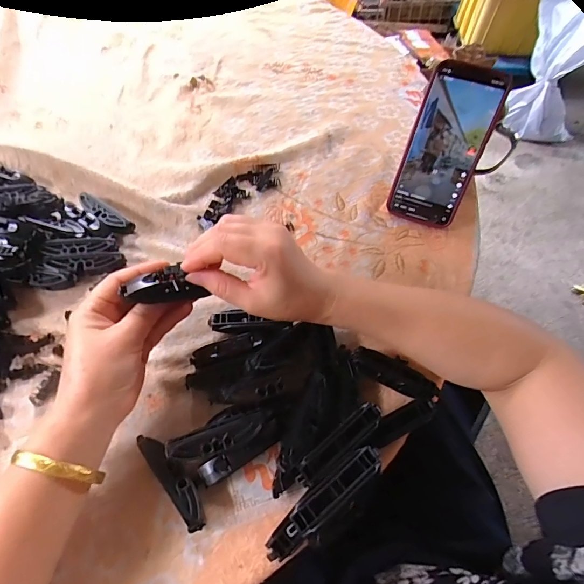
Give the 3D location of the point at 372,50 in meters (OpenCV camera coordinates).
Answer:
(0.126, -0.380, 0.576)

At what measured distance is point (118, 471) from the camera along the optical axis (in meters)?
0.29

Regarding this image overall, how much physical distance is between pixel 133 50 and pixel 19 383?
50.9cm

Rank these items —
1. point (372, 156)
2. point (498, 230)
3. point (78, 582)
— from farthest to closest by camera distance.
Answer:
point (498, 230), point (372, 156), point (78, 582)

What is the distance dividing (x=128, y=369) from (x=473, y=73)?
0.39 metres

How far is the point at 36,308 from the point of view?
35.1cm

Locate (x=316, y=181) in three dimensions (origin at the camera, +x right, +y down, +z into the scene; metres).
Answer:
(0.030, -0.135, 0.446)

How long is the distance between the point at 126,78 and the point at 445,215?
479 millimetres

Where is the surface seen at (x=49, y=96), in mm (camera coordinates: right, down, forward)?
(-328, -264, 494)

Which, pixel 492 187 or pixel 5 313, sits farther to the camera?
pixel 492 187

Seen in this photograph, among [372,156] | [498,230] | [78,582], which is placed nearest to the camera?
[78,582]

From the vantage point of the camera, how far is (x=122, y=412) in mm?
264

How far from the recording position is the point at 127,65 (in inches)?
21.15

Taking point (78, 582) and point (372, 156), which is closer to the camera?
point (78, 582)

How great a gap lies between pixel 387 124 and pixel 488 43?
1.01m

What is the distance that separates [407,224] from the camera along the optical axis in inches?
16.35

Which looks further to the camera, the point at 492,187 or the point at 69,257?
the point at 492,187

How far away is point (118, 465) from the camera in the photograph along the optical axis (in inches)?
11.32

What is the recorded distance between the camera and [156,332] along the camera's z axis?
11.91 inches

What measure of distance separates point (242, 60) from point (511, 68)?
927 mm

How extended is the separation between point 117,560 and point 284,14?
29.96 inches

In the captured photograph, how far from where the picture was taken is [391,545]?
496mm

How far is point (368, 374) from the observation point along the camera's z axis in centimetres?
32.1
